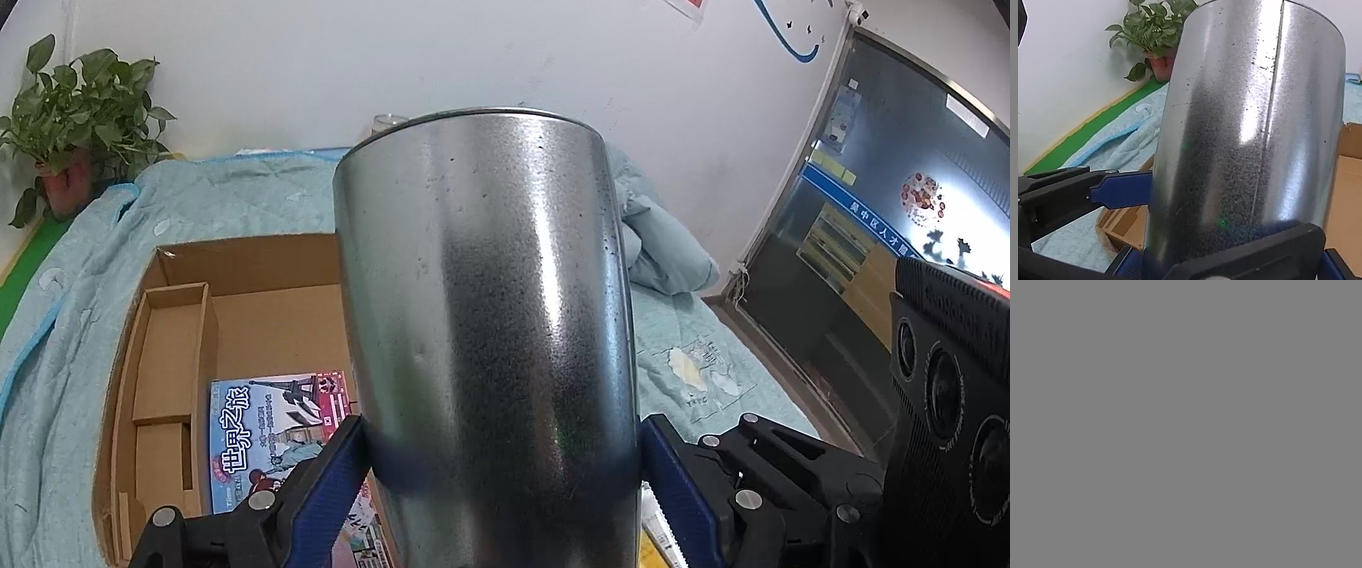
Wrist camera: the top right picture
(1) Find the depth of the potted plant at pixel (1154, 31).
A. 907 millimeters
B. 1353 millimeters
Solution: A. 907 millimeters
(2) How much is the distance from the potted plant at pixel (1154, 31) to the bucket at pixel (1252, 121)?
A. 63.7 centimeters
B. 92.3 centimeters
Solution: B. 92.3 centimeters
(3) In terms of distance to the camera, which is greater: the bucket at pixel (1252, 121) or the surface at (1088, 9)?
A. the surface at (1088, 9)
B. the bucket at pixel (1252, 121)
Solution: A. the surface at (1088, 9)
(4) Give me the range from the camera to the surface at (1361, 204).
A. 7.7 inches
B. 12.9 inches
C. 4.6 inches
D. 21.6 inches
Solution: B. 12.9 inches
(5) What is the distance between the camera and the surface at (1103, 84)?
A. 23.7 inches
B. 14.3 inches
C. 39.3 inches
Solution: C. 39.3 inches
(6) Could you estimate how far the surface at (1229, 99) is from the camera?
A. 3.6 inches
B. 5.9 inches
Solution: A. 3.6 inches
